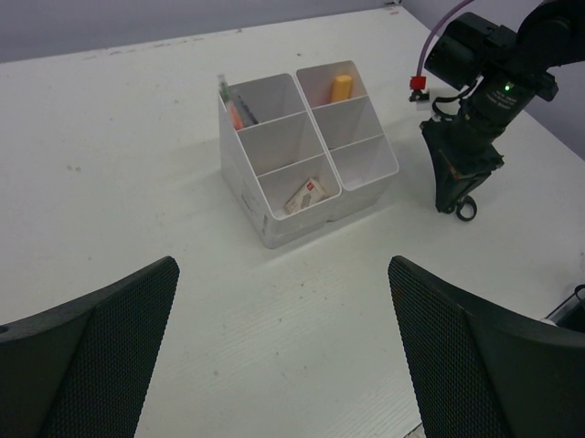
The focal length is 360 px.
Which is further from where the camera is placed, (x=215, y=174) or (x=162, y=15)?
(x=162, y=15)

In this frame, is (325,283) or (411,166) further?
(411,166)

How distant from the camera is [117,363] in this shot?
9.9 cm

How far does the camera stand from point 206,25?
2.242 ft

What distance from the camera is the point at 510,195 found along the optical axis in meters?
0.571

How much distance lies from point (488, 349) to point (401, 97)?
0.658 meters

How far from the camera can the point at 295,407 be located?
0.351 meters

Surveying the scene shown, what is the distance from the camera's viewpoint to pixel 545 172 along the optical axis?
0.620 meters

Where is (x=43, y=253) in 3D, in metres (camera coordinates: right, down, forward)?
(-0.280, 0.035, 0.387)

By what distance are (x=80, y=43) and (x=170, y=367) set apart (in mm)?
560

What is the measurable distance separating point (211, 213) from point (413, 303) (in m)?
0.369

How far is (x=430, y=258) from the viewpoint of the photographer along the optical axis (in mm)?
476

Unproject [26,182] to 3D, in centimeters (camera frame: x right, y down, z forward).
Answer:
(-33.1, -4.9, 43.0)

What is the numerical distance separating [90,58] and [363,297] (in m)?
0.559

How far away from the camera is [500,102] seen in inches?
15.18

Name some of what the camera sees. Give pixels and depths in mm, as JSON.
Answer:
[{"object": "orange marker", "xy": [340, 88], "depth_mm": 466}, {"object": "organizer", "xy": [274, 228], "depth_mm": 397}, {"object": "tan eraser", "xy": [306, 193], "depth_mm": 444}]

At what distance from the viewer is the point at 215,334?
0.375m

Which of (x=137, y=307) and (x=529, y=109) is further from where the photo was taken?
(x=529, y=109)
